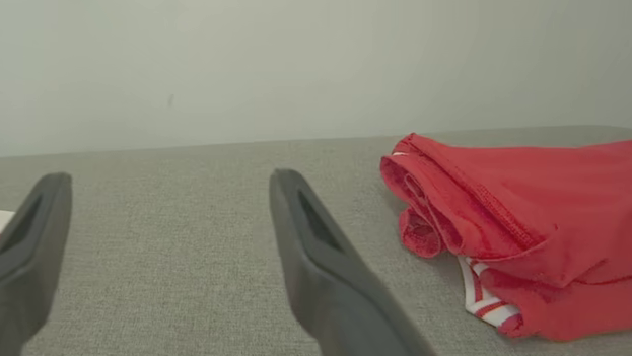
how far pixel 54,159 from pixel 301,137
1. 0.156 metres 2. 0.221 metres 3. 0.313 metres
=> 3.
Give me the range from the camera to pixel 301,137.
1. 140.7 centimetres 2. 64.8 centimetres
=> 2.
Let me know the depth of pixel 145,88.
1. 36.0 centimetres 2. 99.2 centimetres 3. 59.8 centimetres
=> 3.
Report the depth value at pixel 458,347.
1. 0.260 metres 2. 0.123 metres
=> 1.
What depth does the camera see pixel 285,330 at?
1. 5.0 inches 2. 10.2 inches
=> 2.
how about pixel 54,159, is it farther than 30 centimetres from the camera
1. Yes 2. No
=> 1.
